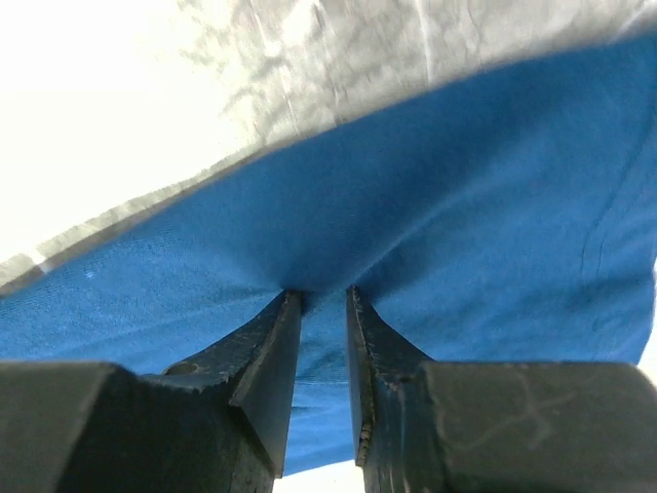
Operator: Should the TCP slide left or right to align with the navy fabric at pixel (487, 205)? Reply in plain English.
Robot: right
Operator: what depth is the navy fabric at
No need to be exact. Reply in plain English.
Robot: Depth: 5 inches.
